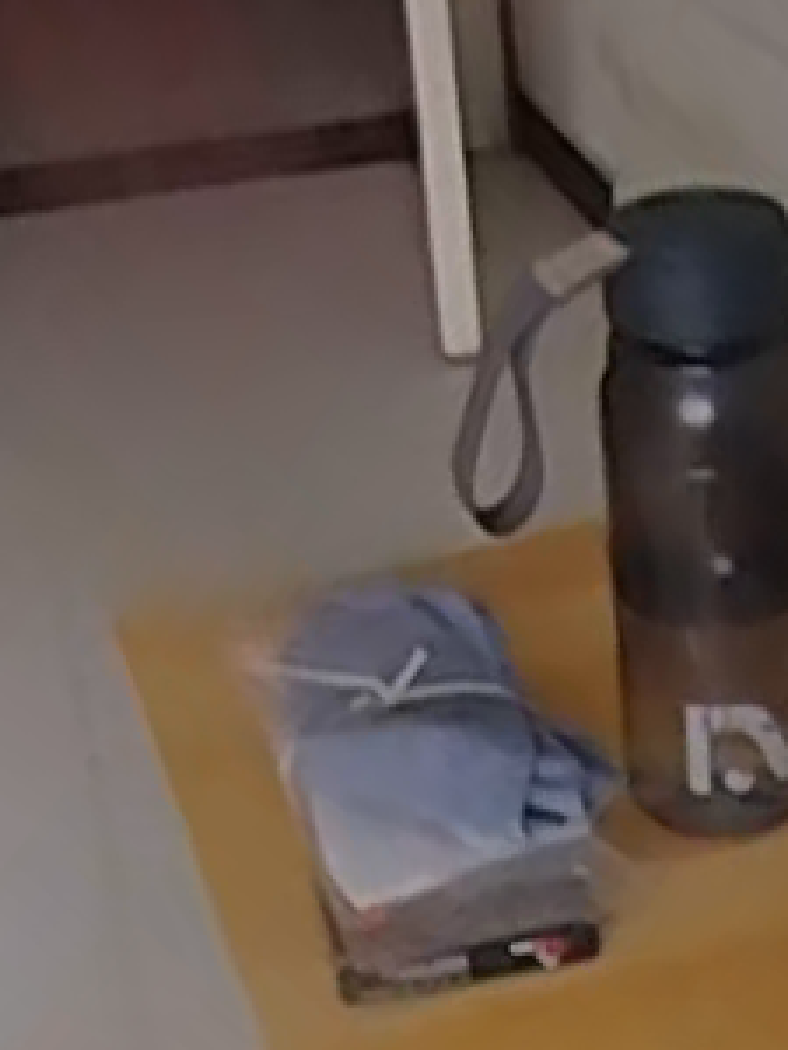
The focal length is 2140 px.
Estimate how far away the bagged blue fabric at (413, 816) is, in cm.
79.4
